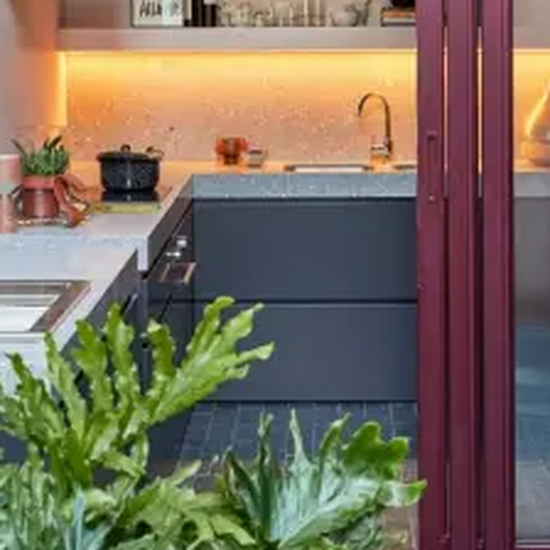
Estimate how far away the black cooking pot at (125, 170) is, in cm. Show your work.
Edges: (98, 168), (160, 168)
Physical span ≈ 22.4 cm
Span in pixels = 160 - 98 = 62 px
Focal length ≈ 1530 px
Distance from the camera = focal length · physical span / span in pixels = 1530 · 22.4 / 62 = 552.8 cm
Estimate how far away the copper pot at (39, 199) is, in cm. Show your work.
Edges: (39, 176), (39, 221)
Physical span ≈ 14.8 cm
Span in pixels = 221 - 176 = 45 px
Distance from the camera = focal length · physical span / span in pixels = 1530 · 14.8 / 45 = 503.2 cm
